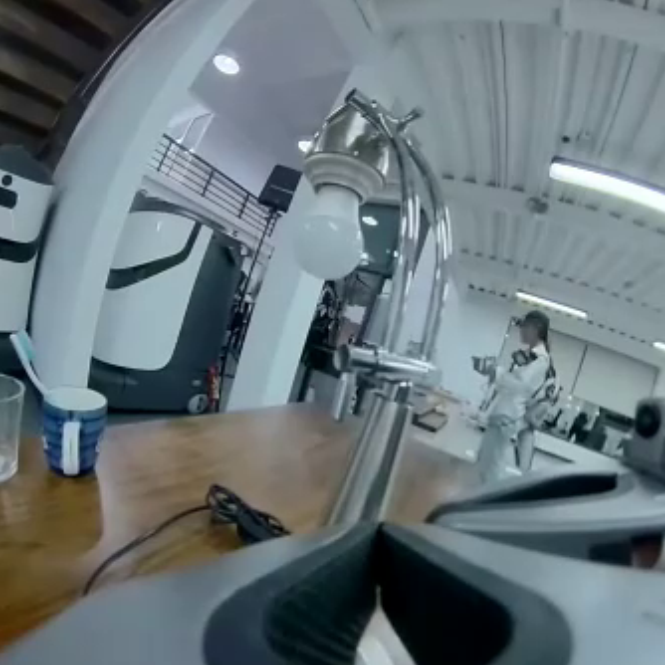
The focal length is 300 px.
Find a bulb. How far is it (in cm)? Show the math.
Location: (329, 233)
Edge pixels: (295, 232), (361, 232)
Apparent size = 361 - 295 = 66 px
Real size ~ 4.1 cm
Depth = focal length * real size / apparent size = 300 * 4.1 / 66 = 18.6 cm
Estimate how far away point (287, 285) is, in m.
1.37
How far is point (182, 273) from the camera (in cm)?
122.3
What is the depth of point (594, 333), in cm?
368.9
